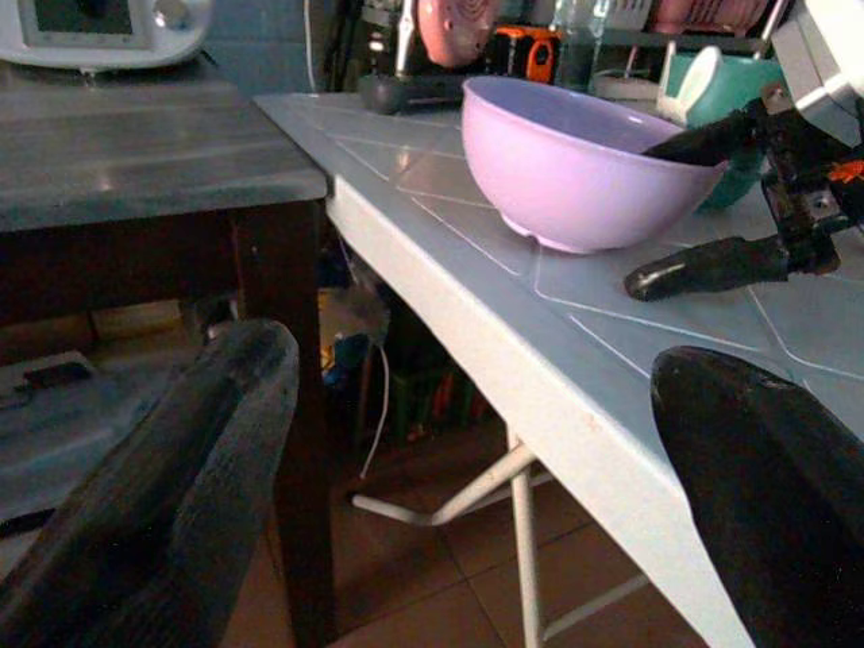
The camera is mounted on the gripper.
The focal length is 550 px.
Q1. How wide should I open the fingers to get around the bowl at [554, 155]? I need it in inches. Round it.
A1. Roughly 5 inches.

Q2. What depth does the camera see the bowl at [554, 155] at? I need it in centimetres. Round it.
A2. Roughly 24 centimetres.

